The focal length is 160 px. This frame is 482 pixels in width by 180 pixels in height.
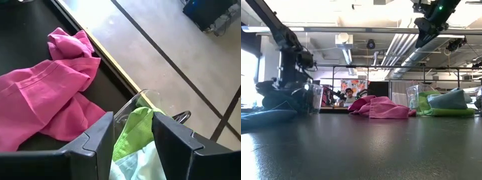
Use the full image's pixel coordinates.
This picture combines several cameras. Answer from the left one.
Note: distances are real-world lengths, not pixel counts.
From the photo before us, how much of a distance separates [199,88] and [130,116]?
5.849 ft

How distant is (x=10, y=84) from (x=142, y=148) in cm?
26.7

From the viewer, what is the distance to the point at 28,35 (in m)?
0.38

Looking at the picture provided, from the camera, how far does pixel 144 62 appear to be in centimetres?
172.6

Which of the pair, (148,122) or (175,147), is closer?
(175,147)

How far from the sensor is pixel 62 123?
0.30 metres

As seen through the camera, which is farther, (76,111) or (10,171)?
(76,111)

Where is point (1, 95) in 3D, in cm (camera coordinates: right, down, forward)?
(-20.5, 1.0, 27.7)

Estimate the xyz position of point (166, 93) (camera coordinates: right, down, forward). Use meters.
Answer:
(0.469, 0.033, 1.654)

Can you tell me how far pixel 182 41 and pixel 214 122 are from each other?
3.580ft

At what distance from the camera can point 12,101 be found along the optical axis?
10.80 inches

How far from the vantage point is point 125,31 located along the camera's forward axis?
1824 mm

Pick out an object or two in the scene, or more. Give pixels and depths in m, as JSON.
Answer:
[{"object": "lime towel", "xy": [132, 125], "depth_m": 0.344}]

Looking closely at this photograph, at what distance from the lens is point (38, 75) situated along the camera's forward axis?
0.30m

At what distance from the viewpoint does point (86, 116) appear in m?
0.33

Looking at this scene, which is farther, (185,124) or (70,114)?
(185,124)

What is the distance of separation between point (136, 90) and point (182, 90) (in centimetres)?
148.8

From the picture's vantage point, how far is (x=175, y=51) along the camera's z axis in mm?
2017
